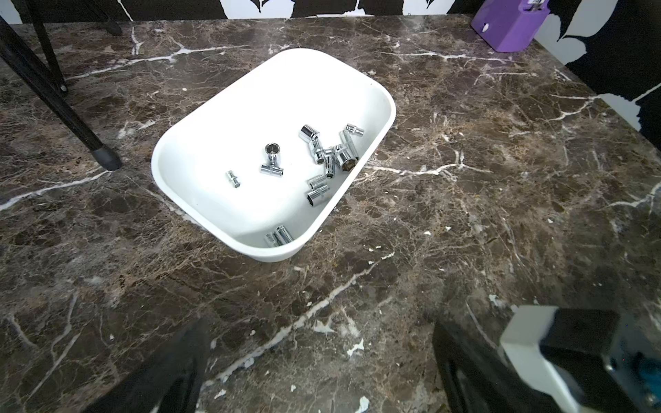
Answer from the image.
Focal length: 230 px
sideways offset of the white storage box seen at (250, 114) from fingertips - Left by 91 millimetres
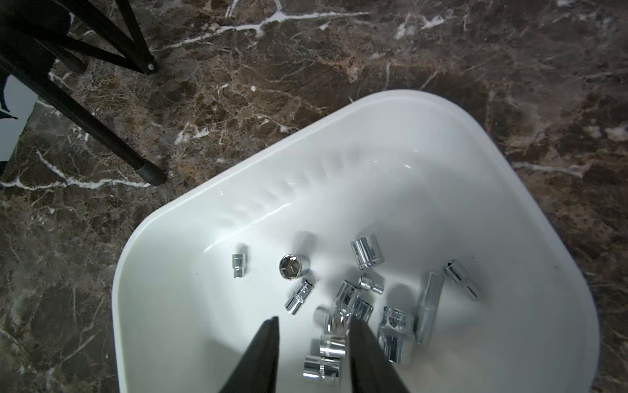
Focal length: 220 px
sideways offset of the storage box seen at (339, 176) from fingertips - Right by 23 millimetres
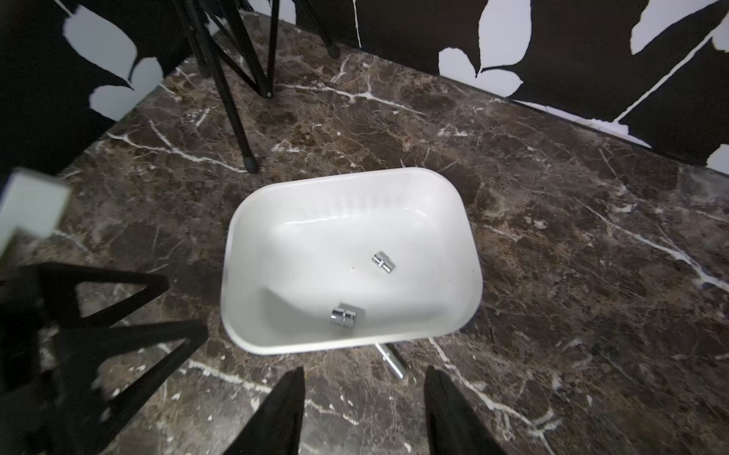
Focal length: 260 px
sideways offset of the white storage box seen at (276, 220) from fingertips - Left by 106 millimetres
